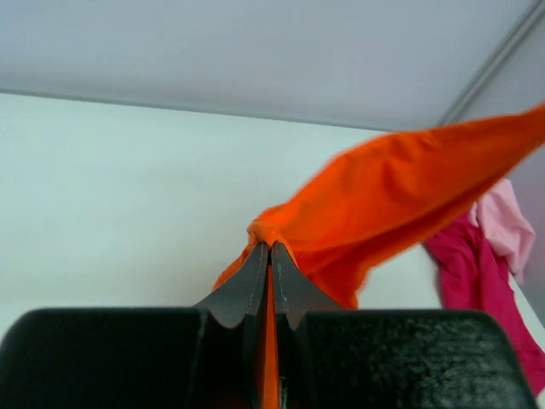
(1) I want the depth gap: how far behind pixel [189, 268] is pixel [287, 41], in millimetres?
Solution: 162 millimeters
(2) Pixel [459, 42] or pixel [88, 268]: which one is nearer the camera?
Solution: pixel [88, 268]
(3) Pixel [306, 169] is how far from the camera, in millimetres?
Solution: 707 millimeters
(4) More than 1000 millimeters between the camera and pixel [470, 211]?
Solution: no
(5) Range to pixel [55, 54], in millimetres?
Solution: 618 millimeters
